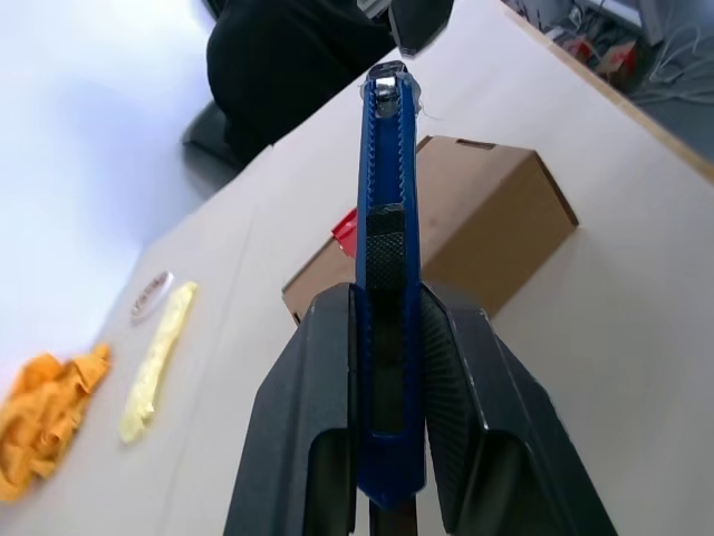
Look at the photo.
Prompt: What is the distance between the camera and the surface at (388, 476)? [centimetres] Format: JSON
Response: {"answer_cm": 7.8}

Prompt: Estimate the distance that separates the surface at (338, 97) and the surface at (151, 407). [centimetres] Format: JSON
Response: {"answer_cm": 58.7}

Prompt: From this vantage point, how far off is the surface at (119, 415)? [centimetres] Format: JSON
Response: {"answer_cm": 51.2}

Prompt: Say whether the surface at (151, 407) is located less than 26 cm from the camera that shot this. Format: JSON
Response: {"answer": false}

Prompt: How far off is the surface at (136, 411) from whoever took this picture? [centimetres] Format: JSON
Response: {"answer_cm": 46.3}

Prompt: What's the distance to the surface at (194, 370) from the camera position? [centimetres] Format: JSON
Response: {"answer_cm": 45.8}

